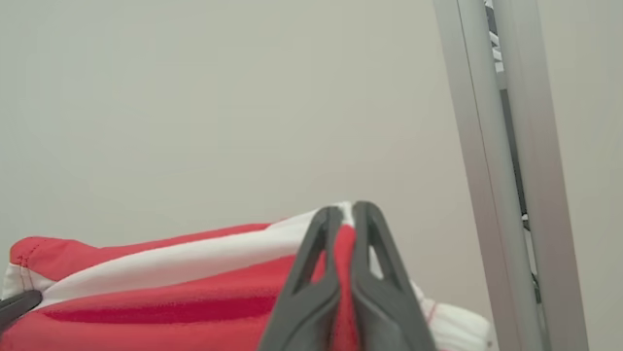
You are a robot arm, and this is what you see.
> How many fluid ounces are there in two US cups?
Two US cups hold 16 US fluid ounces.
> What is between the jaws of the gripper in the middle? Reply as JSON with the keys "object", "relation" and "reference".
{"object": "red and white cloth", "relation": "between", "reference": "grey gripper jaws"}
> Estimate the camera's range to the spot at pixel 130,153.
631 mm
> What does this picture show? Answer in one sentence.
It shows a grey gripper holding red and white cloth in front of a pale background with metal posts on the right.
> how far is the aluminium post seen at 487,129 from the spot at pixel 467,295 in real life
144 mm
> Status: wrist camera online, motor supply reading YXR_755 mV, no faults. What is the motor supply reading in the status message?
YXR_755 mV
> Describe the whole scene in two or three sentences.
A dark grey gripper in the foreground is pinching a piece of red and white fabric, and another dark tip touches the fabric at the left edge. Behind it is a plain, pale surface. Silvery metal posts run up the right side with a narrow gap between them.
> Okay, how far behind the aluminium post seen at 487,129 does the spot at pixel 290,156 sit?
114 mm
